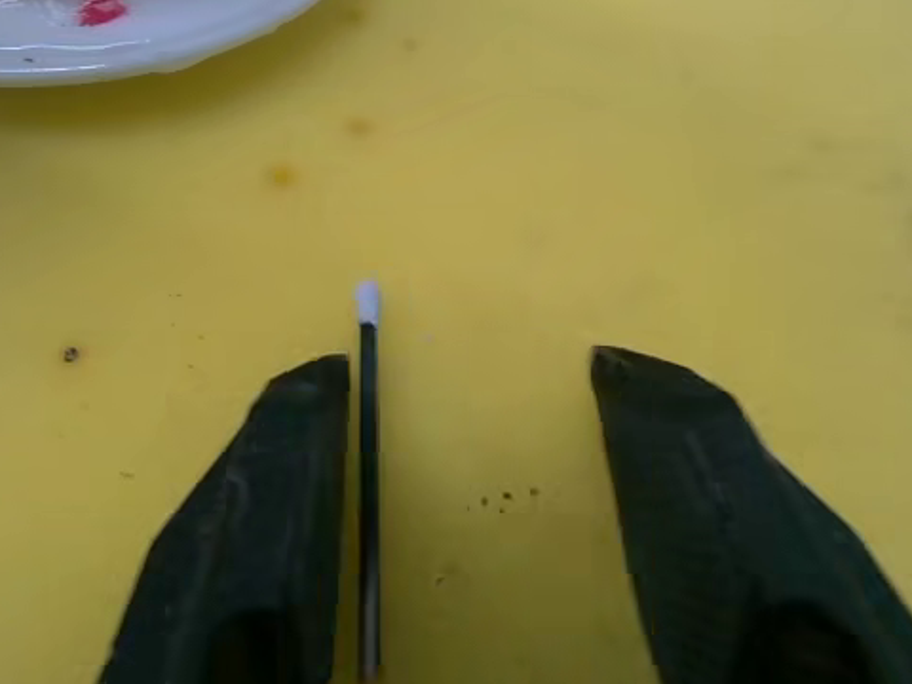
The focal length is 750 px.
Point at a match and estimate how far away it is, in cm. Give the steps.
Pixel: (367, 474)
Edges: (368, 282), (368, 681)
Size in the image = 681 - 282 = 399 px
True size ≈ 5.5 cm
Distance from the camera = focal length * true size / size in the image = 750 * 5.5 / 399 = 10.3 cm
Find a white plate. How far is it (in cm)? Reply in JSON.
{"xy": [183, 25], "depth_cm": 12.9}
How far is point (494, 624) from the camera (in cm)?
9.1
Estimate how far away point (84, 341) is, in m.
0.107
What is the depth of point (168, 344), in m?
0.108
